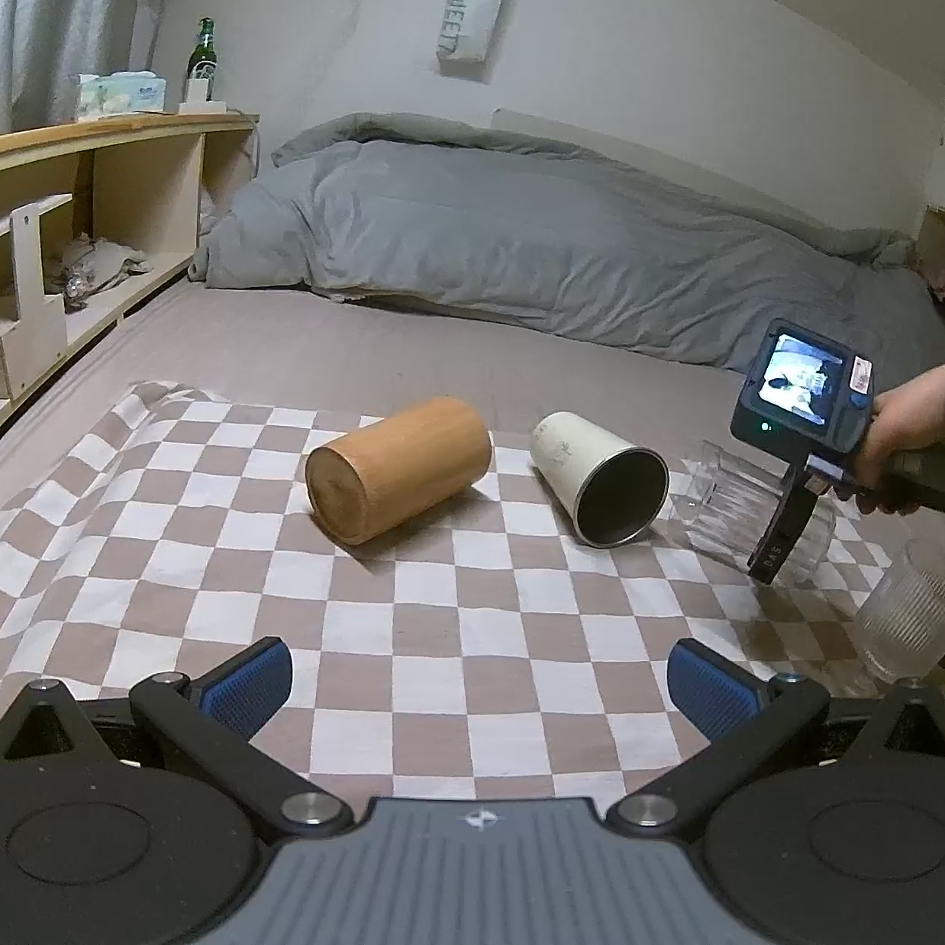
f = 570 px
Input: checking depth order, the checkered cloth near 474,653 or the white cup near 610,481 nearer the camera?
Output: The checkered cloth, I think.
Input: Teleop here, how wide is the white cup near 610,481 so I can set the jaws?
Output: roughly 7.1 centimeters
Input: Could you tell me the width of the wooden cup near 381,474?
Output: Looks like 6.6 centimeters.
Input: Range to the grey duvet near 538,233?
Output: Maybe 99.5 centimeters.
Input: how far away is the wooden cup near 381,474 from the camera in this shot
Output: Roughly 34.8 centimeters.
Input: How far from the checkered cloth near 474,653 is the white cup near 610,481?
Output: Estimated: 17.2 centimeters.
